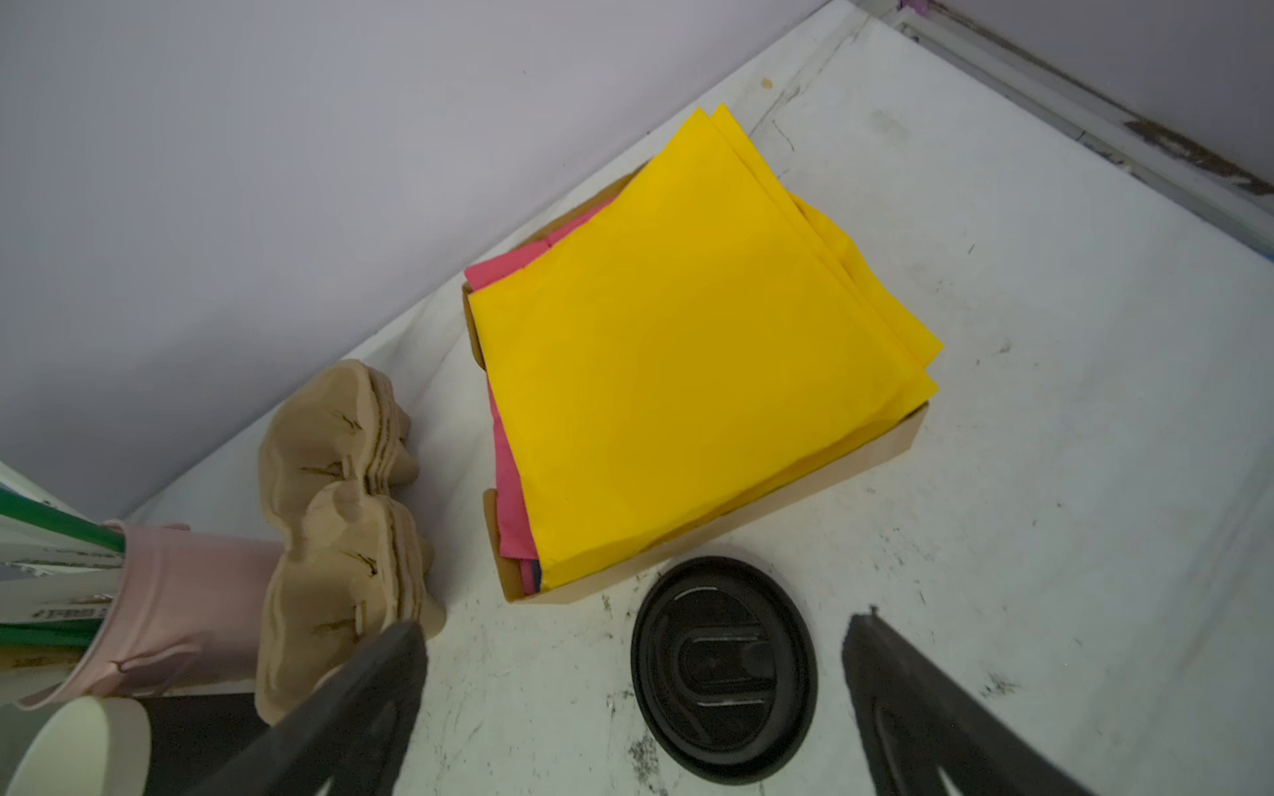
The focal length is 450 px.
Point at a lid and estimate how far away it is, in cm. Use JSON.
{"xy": [723, 651], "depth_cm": 21.0}
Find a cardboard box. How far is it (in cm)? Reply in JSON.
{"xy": [896, 440], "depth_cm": 19.9}
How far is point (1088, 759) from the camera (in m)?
0.16
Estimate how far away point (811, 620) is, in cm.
21.4
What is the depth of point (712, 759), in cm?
19.5
